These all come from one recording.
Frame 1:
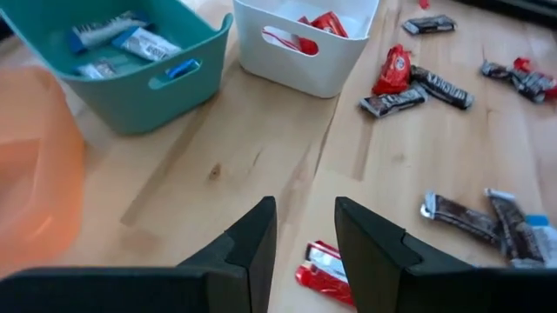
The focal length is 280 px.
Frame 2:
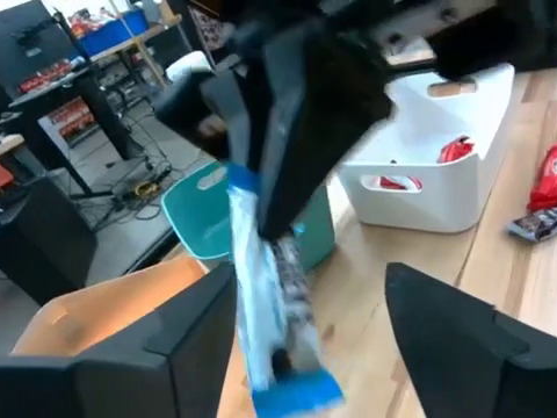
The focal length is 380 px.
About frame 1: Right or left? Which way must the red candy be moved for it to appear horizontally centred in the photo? left
